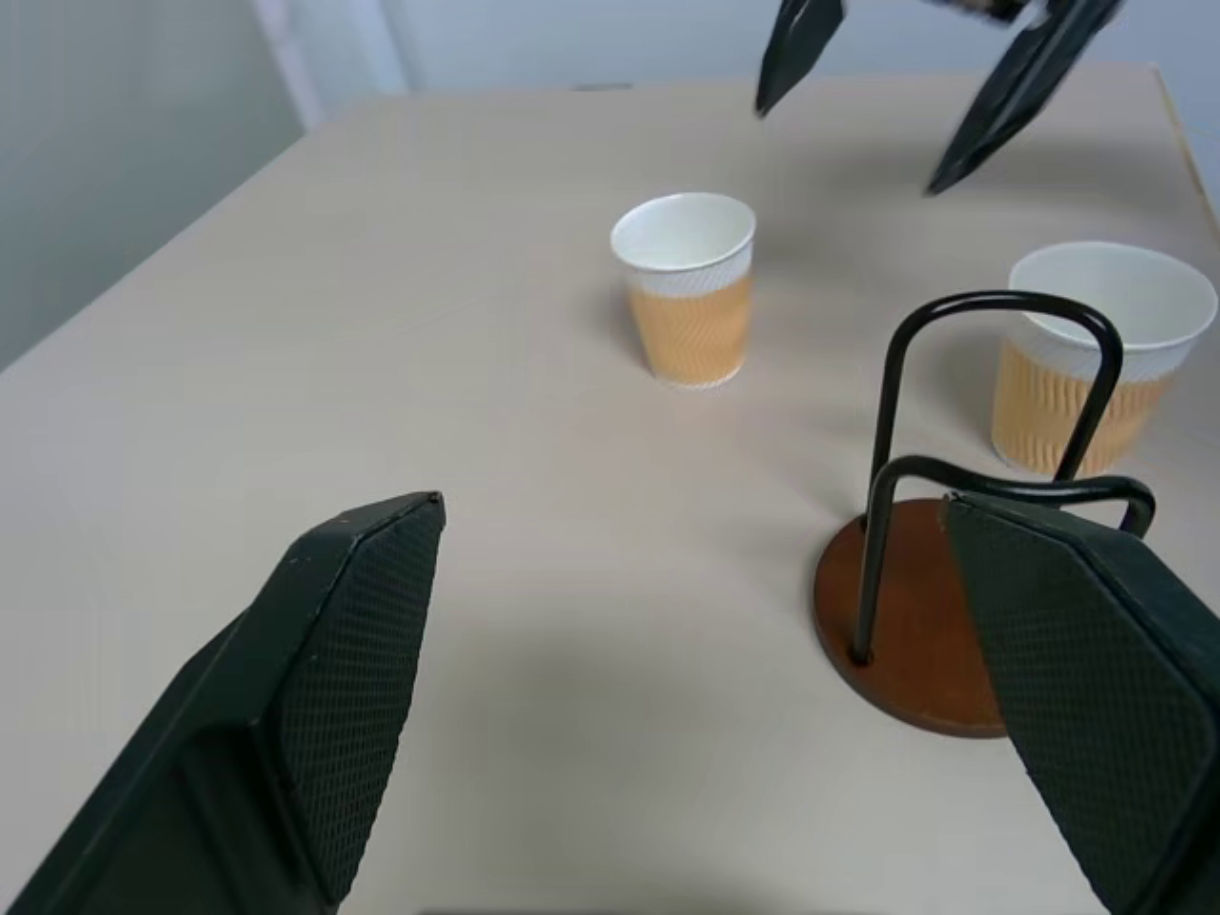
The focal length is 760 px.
Would you mind estimating how wide the cup at (683, 246) is? I need it in inches.
2.4
Tell me the distance from the camera to the cup at (683, 246). I need it in inches.
15.6
Work out how long the cup at (683, 246) is. I need it in inches.
3.9
